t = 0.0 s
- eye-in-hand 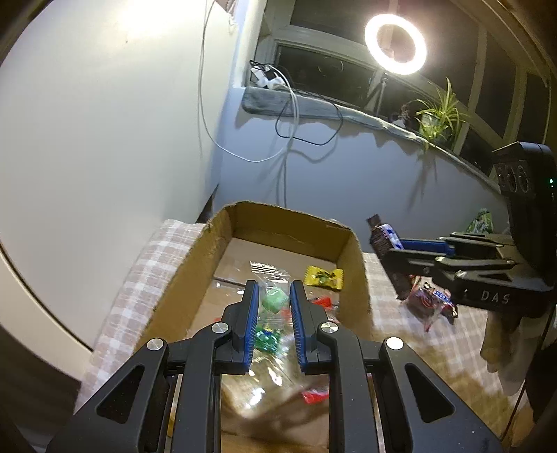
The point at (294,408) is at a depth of 5in.
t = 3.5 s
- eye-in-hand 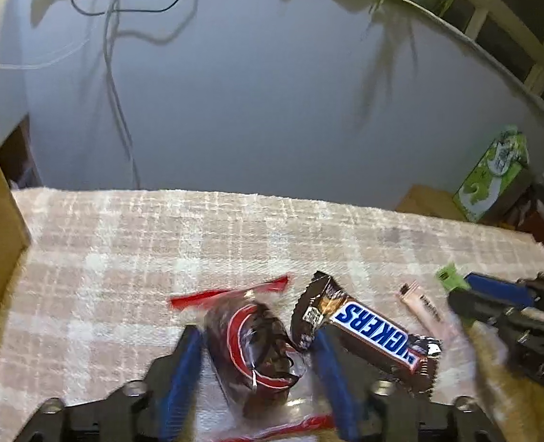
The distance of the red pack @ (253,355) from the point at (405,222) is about 7in.
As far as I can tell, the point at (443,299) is 7in from the camera.
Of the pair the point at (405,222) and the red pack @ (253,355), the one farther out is the point at (405,222).
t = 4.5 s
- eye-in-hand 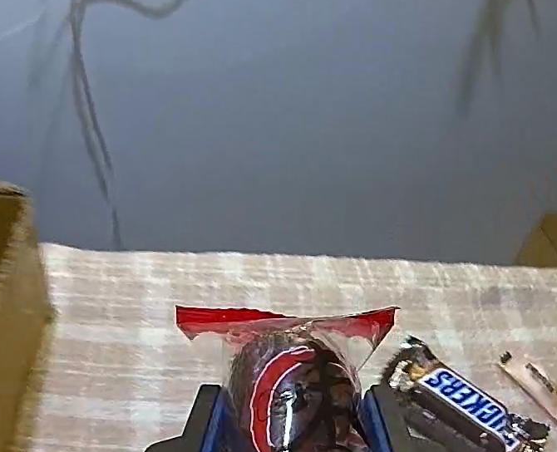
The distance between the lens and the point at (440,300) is 11in.
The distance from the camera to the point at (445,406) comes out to 8in.
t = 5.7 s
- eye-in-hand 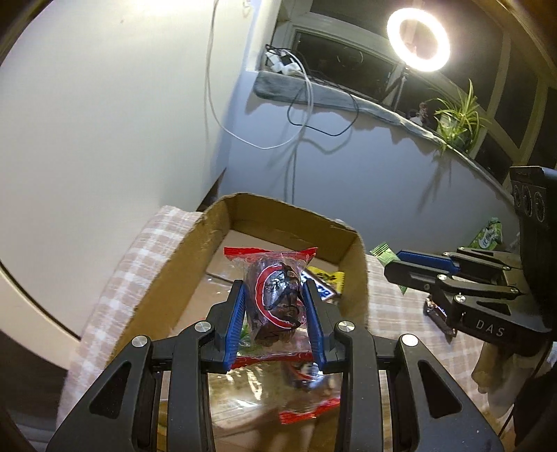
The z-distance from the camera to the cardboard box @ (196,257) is 8in.
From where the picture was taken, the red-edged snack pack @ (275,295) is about 4in away.
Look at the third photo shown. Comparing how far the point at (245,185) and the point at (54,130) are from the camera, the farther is the point at (245,185).
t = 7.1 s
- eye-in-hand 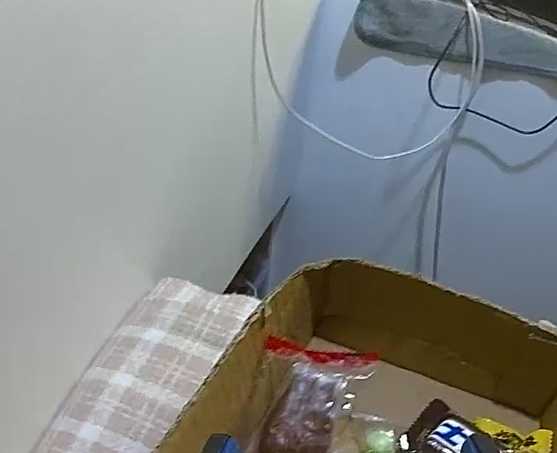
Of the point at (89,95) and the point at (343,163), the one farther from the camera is the point at (343,163).
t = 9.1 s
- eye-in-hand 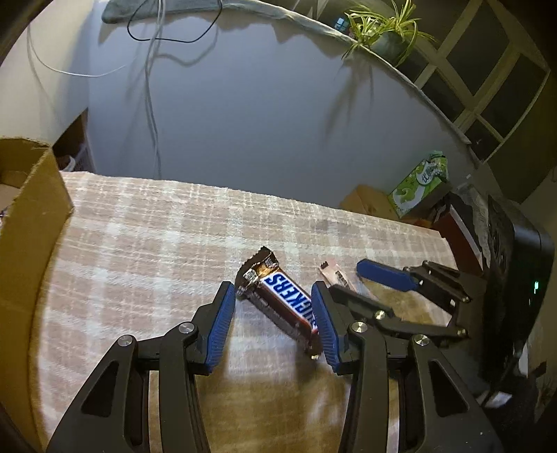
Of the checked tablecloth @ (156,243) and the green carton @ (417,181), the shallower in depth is the checked tablecloth.
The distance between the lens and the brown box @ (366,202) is 29in.
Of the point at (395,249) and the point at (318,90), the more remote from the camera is the point at (318,90).
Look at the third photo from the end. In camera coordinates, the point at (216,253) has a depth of 10in.
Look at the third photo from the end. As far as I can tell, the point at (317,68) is 39in from the camera.
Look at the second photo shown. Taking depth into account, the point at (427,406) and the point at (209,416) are 3in apart.
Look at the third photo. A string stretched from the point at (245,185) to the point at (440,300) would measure 19in.
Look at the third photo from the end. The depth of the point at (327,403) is 4in.
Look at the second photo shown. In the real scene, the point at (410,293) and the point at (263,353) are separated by 4in, point to point.
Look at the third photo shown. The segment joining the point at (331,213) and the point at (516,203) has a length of 13in.
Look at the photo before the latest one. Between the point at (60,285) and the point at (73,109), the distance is 4in.
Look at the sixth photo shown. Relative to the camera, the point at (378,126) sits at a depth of 22in.
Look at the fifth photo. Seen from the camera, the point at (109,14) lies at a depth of 8in.
